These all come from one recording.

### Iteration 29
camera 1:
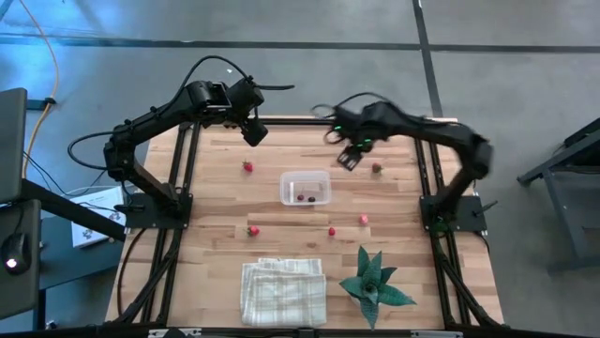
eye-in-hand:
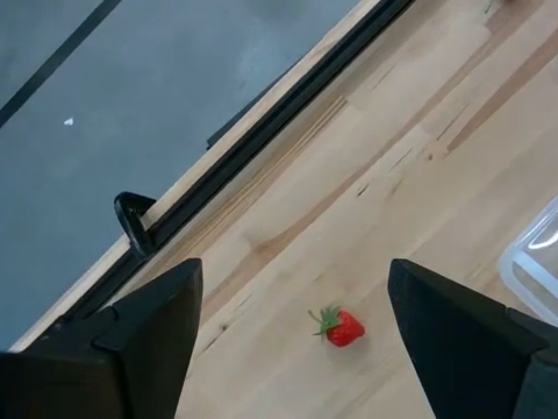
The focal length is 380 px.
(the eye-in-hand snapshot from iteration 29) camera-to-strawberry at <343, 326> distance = 34.4 cm

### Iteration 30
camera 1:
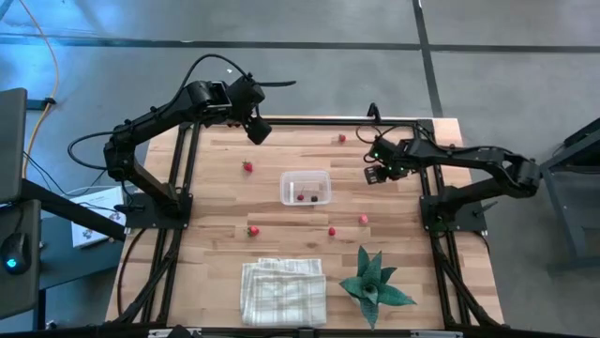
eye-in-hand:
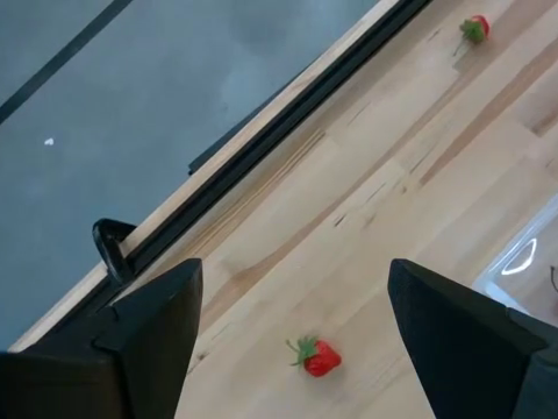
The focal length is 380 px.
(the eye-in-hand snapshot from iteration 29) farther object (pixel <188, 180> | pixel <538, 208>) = pixel <188, 180>
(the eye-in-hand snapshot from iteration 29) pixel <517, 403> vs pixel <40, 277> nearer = pixel <517, 403>

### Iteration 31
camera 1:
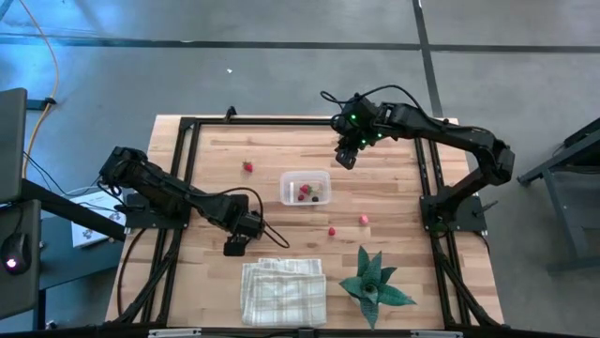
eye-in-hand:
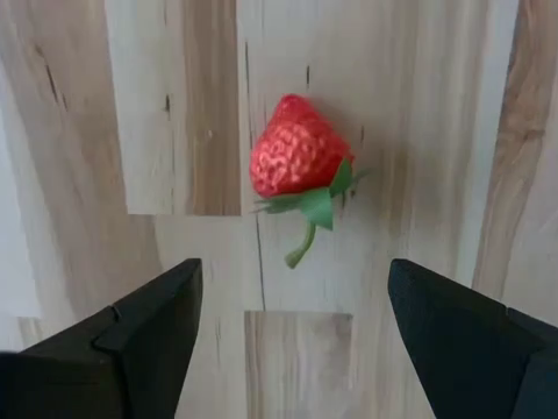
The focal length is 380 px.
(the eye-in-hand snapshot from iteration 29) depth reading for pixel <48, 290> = 142.0 cm
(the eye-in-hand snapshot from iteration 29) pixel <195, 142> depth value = 137.8 cm
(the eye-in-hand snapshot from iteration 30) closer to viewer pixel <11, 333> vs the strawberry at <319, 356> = the strawberry at <319, 356>
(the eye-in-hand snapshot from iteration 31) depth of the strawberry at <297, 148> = 10.9 cm
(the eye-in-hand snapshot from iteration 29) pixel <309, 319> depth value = 37.3 cm
